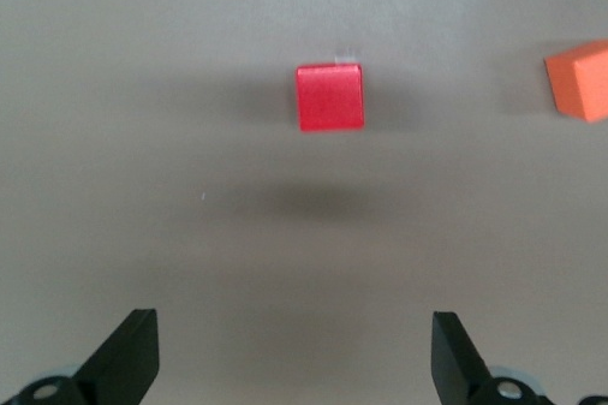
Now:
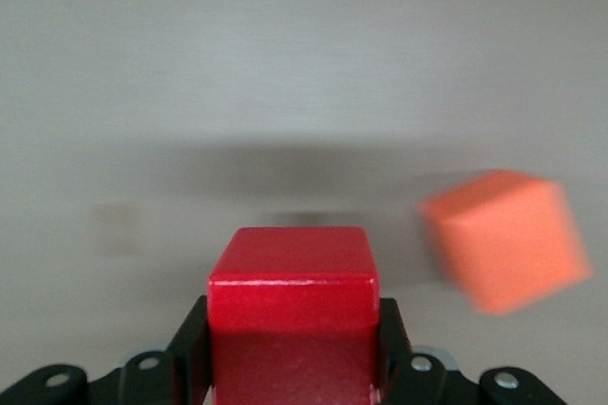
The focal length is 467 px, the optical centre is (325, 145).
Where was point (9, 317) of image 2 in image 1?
[274, 114]
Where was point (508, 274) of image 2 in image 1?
[600, 94]
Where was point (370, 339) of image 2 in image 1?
moved
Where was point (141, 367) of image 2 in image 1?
on the gripper
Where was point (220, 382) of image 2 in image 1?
moved
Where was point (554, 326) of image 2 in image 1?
out of view
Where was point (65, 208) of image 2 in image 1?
[314, 46]
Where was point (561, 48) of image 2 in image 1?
out of view
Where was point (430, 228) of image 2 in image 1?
[544, 73]
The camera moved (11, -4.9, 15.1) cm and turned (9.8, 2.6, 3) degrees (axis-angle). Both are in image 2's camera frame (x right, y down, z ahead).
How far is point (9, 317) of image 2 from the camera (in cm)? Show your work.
Same point in image 1: (274, 114)
Lens distortion: small
With the camera's turn undone = (274, 114) rotated by (-9.8, -2.6, -3) degrees = (253, 197)
Shift in x = 253 − 9 = 244 px
Pixels from centre = 253 − 325 = -72 px
Depth = (focal length × move right − pixels from centre × move ahead) ÷ shift = (467 × 11 − (-72) × 15.1) ÷ 244 = (5137 − (-1087.2)) ÷ 244 = 6224.2 ÷ 244 = 25.5 cm
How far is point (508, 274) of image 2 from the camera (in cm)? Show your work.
Same point in image 1: (600, 94)
Lens distortion: small
With the camera's turn undone = (600, 94) rotated by (-9.8, -2.6, -3) degrees = (570, 161)
Shift in y = 161 − 274 = -113 px
Pixels from centre = 161 − 145 = 16 px
Depth = (focal length × move down − pixels from centre × move ahead) ÷ shift = (467 × (-4.9) − 16 × 15.1) ÷ (-113) = (-2288.3 − 241.6) ÷ (-113) = -2529.9 ÷ (-113) = 22.4 cm
